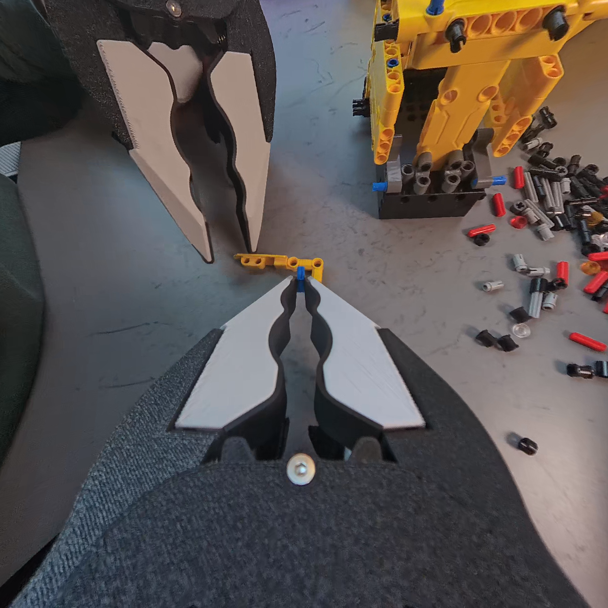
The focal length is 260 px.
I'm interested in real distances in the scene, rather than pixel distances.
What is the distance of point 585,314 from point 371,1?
319mm

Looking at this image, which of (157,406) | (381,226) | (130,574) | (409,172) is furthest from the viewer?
(381,226)

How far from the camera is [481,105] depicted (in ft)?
0.386

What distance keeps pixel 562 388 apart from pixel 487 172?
0.126 metres

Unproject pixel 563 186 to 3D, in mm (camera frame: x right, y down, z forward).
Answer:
(169, -76, 166)

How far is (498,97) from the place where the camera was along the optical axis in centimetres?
14.2

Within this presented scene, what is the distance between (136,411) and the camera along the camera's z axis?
0.067m

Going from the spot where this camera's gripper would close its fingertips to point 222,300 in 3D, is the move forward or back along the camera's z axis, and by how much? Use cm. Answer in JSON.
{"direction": "forward", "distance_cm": 2.1}

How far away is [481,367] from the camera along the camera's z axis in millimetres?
147

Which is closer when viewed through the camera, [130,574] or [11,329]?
[130,574]

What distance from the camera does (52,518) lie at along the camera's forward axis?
147 millimetres

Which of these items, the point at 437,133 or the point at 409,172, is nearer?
the point at 437,133

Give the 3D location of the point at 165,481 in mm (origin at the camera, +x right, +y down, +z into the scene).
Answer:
(-27, 35, 50)

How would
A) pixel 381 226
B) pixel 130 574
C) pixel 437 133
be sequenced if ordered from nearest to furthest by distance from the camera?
pixel 130 574 < pixel 437 133 < pixel 381 226

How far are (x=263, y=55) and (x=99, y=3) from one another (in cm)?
7.1

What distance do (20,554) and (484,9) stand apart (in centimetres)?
33.3

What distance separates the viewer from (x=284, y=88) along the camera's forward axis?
22.0cm

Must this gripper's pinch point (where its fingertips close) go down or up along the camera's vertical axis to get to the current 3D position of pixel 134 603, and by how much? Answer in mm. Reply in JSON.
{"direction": "down", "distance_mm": 57}

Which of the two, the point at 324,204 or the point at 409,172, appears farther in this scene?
the point at 324,204

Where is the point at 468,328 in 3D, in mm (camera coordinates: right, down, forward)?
(99, 15, 153)

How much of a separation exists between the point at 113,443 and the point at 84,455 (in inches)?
5.65

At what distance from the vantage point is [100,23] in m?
0.106

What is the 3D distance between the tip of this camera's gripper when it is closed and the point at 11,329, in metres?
0.195

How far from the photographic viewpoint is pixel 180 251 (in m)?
0.187

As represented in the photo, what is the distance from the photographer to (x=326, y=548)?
4.2 centimetres

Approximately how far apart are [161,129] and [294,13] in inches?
9.27

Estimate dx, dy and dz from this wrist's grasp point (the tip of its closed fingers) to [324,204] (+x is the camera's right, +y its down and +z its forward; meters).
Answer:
(0.015, -0.058, 0.033)
